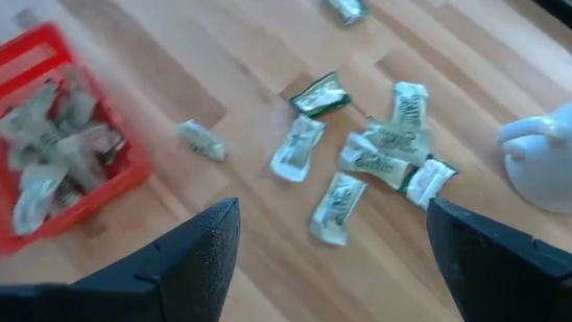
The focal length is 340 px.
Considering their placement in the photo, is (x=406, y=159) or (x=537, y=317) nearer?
(x=537, y=317)

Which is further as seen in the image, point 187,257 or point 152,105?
point 152,105

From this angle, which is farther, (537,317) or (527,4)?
(527,4)

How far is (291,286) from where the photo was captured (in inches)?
11.24

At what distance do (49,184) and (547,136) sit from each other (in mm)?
385

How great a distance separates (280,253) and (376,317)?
0.311 ft

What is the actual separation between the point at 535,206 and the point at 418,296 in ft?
0.45

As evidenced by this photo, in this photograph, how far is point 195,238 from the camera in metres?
0.08

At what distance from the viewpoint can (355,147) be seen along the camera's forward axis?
0.30 m

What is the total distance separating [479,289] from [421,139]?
0.800ft

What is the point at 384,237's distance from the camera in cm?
29.3

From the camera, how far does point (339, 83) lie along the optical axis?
0.33 meters

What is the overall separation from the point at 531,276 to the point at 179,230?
0.08 metres

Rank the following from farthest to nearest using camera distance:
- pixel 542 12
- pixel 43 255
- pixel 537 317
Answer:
pixel 542 12 > pixel 43 255 > pixel 537 317

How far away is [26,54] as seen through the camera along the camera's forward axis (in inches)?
11.57

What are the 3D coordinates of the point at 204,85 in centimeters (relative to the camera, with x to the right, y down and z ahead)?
(-7.9, -7.3, 33.1)

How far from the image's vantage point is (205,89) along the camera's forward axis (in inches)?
13.01

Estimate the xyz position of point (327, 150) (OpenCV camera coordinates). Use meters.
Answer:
(0.039, -0.010, 0.313)

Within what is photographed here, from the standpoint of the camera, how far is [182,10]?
0.35 metres

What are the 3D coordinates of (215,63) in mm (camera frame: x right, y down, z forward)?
(-69, -96, 337)

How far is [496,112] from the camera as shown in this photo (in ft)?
1.04

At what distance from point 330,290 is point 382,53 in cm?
23.0

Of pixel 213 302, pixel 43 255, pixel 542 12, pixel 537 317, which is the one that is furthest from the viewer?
pixel 542 12
